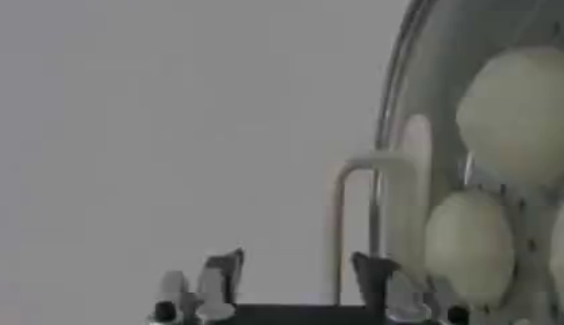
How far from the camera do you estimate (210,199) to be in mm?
343

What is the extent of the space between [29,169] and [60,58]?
85mm

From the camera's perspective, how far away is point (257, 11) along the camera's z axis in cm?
32.8

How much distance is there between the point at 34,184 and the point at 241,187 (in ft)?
0.506

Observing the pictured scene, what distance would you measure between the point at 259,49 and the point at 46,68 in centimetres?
15.4

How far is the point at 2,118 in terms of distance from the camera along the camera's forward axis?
32.1 cm

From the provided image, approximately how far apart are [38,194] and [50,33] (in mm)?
119

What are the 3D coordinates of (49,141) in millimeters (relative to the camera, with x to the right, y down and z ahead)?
(-171, -15, 327)

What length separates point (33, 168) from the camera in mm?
330

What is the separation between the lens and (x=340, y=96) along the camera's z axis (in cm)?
33.6

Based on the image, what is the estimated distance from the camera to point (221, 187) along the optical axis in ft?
1.124

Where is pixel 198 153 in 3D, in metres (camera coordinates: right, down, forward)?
(-0.063, -0.007, 0.339)

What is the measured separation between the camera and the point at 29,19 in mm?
315

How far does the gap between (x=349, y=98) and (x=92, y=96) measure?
189 millimetres

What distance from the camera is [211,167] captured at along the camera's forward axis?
1.118ft

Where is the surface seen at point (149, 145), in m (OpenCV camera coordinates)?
(-0.100, -0.013, 0.336)

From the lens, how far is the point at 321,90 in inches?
13.20

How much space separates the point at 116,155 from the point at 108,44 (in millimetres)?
81
